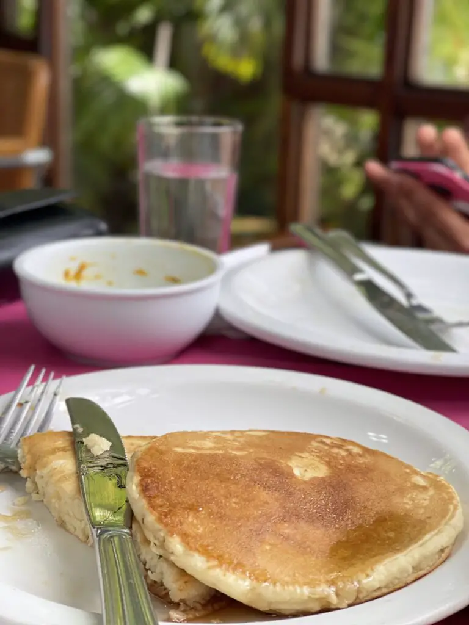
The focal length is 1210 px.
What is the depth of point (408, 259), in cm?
90.7
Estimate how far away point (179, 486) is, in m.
0.542
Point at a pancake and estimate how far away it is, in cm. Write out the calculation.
Pixel: (292, 516)
Endpoints: (129, 495), (454, 538)
Span in pixels = sqrt((454 - 129)^2 + (538 - 495)^2) = 328 px
Real span ≈ 14.5 cm
Distance from the camera = focal length * real span / span in pixels = 1210 * 14.5 / 328 = 53.5 cm
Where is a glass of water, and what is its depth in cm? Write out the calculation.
Pixel: (188, 179)
Endpoints: (185, 118), (190, 242)
Span in pixels = sqrt((190 - 185)^2 + (242 - 118)^2) = 124 px
Real span ≈ 9.6 cm
Distance from the camera = focal length * real span / span in pixels = 1210 * 9.6 / 124 = 93.7 cm
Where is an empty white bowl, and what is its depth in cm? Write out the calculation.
Pixel: (120, 296)
Endpoints: (21, 291), (215, 298)
Span in pixels = sqrt((215 - 21)^2 + (298 - 291)^2) = 194 px
Real span ≈ 11.7 cm
Distance from the camera = focal length * real span / span in pixels = 1210 * 11.7 / 194 = 73.0 cm
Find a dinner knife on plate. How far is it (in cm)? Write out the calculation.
Pixel: (374, 291)
Endpoints: (292, 224), (455, 351)
Span in pixels = sqrt((455 - 292)^2 + (351 - 224)^2) = 207 px
Real span ≈ 13.9 cm
Distance from the camera = focal length * real span / span in pixels = 1210 * 13.9 / 207 = 81.3 cm
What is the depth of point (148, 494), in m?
0.538
